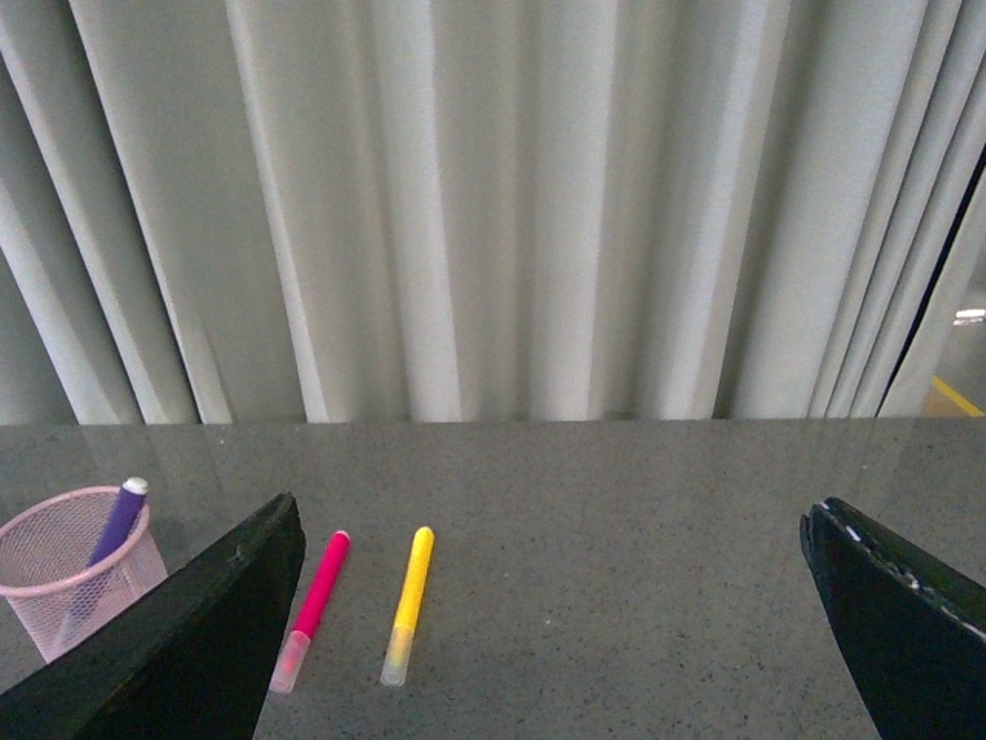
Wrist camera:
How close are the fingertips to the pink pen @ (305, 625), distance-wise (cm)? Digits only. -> 37.7
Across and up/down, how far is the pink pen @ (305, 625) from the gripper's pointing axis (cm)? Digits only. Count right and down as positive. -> [-13.8, 28.7]
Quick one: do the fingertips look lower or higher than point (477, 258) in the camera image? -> lower
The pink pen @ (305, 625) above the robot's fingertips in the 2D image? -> no
